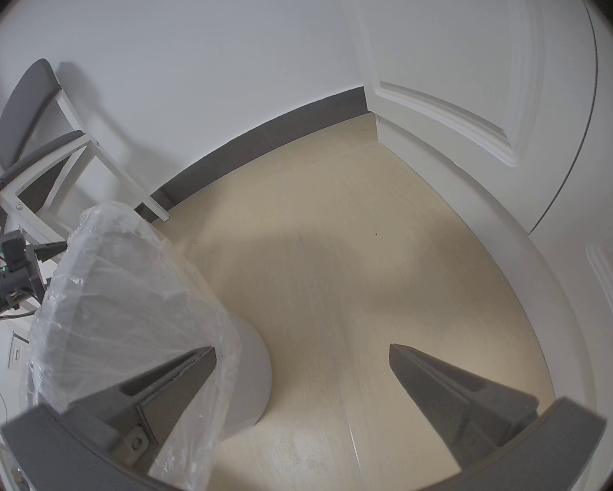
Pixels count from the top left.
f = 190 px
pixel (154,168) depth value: 52 cm.
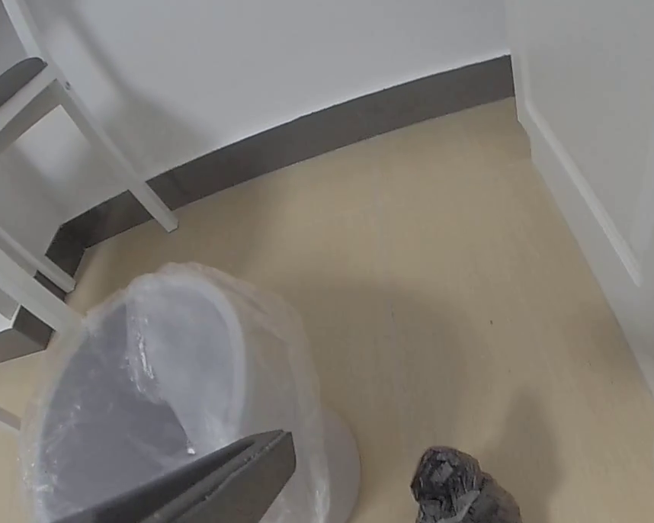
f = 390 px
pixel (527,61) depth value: 38 cm.
